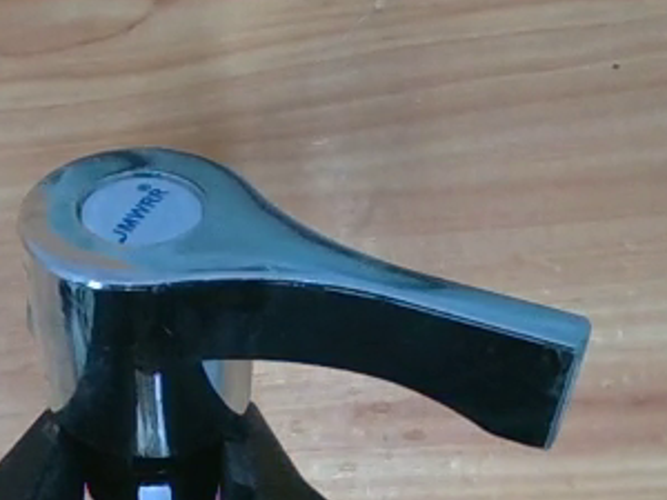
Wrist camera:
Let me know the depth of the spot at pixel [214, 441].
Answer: About 12.0cm.
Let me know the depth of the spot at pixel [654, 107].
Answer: About 23.9cm.
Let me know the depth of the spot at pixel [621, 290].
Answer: About 24.6cm.
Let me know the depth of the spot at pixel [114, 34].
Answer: About 22.1cm.
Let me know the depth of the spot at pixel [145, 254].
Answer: About 10.9cm.
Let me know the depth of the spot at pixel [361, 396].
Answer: About 24.2cm.
